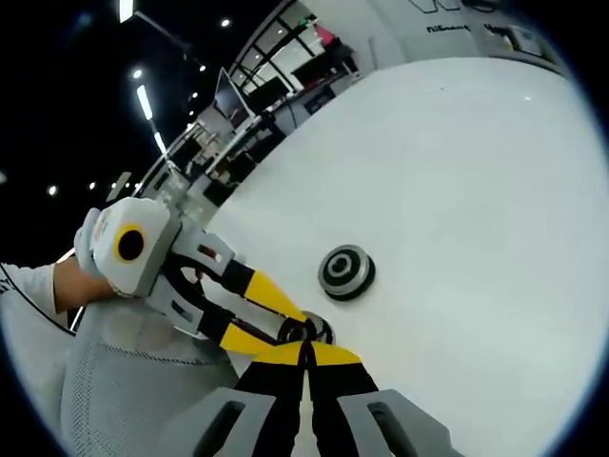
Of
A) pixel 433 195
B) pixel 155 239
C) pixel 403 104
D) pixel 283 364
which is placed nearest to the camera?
pixel 283 364

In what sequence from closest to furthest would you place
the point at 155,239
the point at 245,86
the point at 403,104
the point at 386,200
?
the point at 155,239 < the point at 386,200 < the point at 403,104 < the point at 245,86

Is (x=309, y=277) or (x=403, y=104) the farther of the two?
(x=403, y=104)

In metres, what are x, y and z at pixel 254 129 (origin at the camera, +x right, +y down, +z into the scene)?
(-0.180, -0.388, 0.593)

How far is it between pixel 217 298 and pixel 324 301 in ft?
0.60

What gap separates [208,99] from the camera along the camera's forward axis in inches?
147.74

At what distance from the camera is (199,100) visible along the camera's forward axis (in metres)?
3.49

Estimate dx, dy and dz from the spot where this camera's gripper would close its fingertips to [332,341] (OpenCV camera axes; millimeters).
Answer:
(14, 10, 7)

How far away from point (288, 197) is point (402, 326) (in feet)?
0.84

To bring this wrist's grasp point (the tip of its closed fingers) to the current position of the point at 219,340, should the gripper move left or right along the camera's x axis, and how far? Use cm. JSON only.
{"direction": "left", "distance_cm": 6.6}

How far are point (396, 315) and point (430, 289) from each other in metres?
0.03

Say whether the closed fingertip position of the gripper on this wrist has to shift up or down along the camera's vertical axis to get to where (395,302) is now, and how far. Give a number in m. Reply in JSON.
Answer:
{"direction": "up", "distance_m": 0.020}

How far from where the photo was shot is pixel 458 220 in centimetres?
12.8

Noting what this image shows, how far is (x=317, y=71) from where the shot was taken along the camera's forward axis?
2210 mm

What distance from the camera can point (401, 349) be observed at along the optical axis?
104 mm

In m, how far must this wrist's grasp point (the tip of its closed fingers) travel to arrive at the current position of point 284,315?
0.02

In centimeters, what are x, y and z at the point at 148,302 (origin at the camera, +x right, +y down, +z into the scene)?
(-13.1, 5.0, 12.3)

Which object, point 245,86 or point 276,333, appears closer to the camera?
point 276,333

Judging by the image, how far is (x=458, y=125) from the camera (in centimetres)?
18.3

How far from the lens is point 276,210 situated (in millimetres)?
313

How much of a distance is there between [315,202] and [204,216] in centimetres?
408.4

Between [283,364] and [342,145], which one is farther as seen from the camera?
[342,145]

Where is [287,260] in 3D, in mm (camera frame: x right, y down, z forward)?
(-21, 20, 223)

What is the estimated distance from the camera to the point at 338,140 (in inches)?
13.87

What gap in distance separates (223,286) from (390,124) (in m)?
0.34

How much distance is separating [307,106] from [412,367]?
226.0cm

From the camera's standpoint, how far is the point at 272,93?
2.12 m
